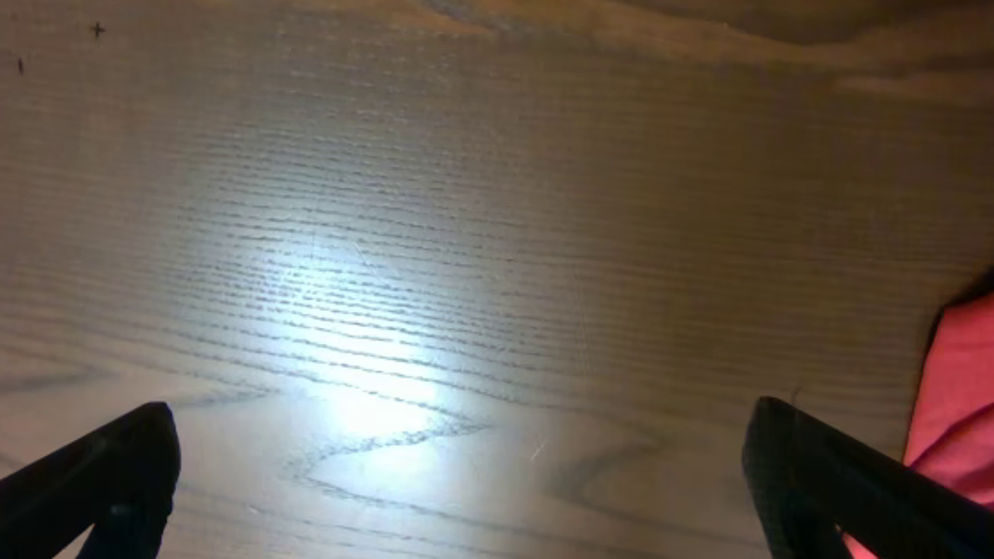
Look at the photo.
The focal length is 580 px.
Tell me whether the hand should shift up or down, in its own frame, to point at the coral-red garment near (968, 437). down
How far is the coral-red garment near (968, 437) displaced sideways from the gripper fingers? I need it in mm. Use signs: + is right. 242
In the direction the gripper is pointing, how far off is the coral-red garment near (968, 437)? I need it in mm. 137
